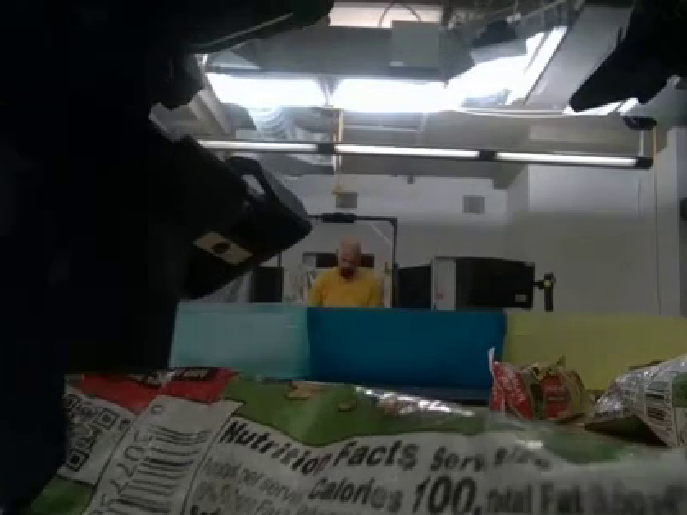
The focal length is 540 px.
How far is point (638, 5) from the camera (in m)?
0.390
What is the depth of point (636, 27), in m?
0.401
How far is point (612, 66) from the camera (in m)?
0.413
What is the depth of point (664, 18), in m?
0.386
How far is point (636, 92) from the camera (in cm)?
43.4
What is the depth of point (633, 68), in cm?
41.0
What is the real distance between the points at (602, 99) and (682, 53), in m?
0.060
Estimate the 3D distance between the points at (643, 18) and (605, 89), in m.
0.052
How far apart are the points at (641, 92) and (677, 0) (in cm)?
7.2
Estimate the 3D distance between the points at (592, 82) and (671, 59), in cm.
5.5
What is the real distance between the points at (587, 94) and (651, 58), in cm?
5.0
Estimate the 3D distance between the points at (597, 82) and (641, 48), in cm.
3.8
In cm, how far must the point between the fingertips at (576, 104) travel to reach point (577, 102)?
0.7
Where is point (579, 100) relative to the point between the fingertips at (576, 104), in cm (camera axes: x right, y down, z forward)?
0.0, 0.0, -0.8
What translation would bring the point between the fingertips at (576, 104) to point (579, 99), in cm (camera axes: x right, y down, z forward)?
0.0, -0.1, -0.8
